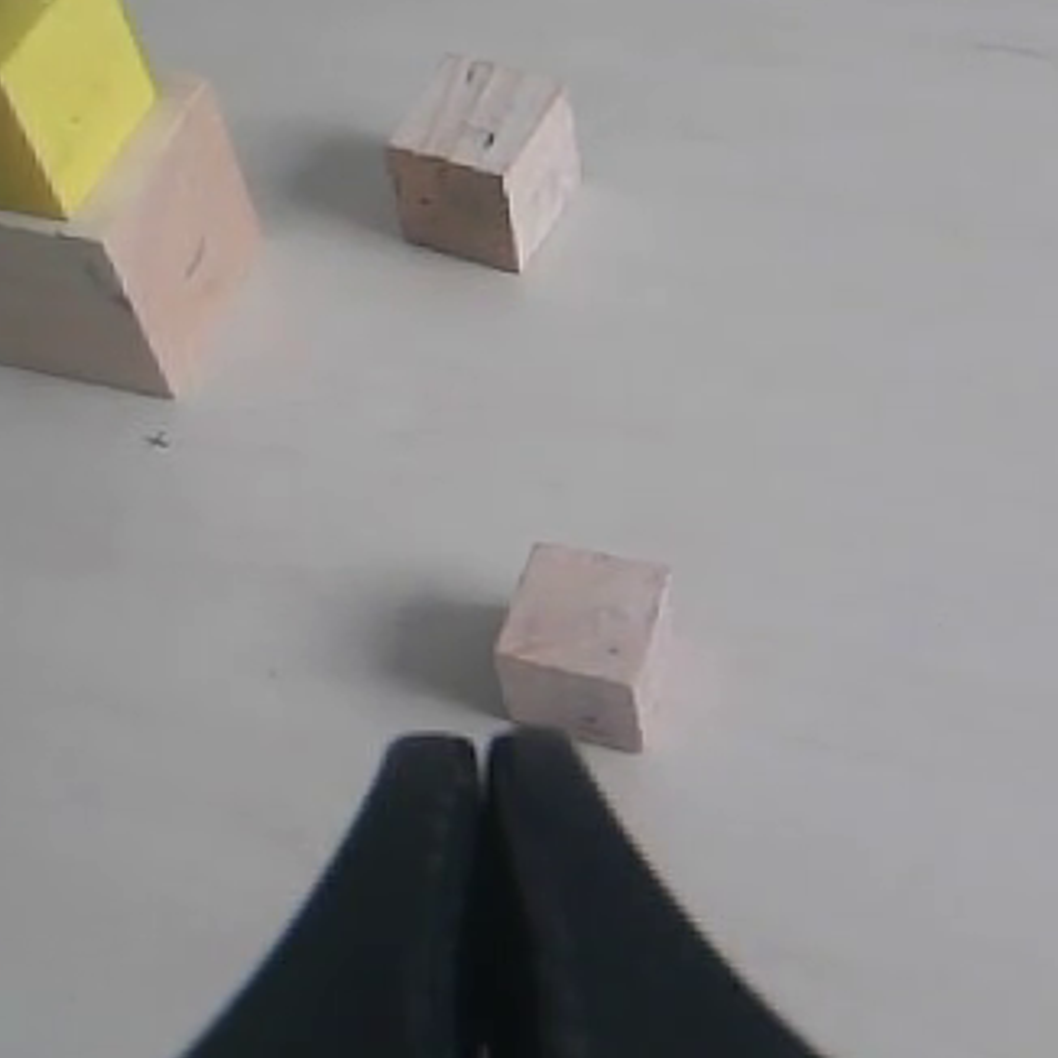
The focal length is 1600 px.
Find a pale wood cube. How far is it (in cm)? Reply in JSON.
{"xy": [485, 163], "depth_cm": 53.5}
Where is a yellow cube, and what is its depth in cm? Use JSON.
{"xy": [8, 89], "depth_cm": 46.4}
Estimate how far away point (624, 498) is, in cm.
50.4
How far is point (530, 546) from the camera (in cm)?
49.8
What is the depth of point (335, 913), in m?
0.089
